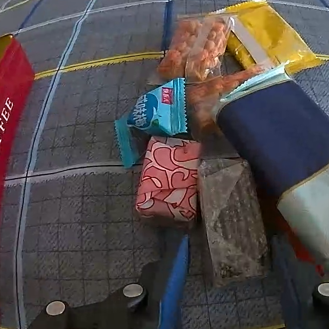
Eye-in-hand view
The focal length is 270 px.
**Question:** what's the real distance point x=290, y=44 to the dark packet located at x=230, y=219
(in centimetres) Use a full sentence.
**Answer:** The 3D distance between point x=290, y=44 and the dark packet located at x=230, y=219 comes to 17.1cm.

**Question:** distance camera point x=294, y=256
(in centimetres) Use a full sentence.
**Answer:** The distance between the lens and point x=294, y=256 is 8.5cm.

**Question:** Of point x=266, y=98 and point x=195, y=122, which sits deeper in the scene? Use a full sentence.
**Answer:** Between point x=266, y=98 and point x=195, y=122, the more distant from the lens is point x=195, y=122.

**Question:** What's the depth to the dark packet located at x=230, y=219 (centimetres)? Use a full sentence.
**Answer:** The camera sees the dark packet located at x=230, y=219 at a depth of 11.4cm.

**Question:** Guess how far point x=269, y=309 is from the lens. (in centimetres) Use a full sentence.
**Answer:** The camera is separated from point x=269, y=309 by 11.9cm.

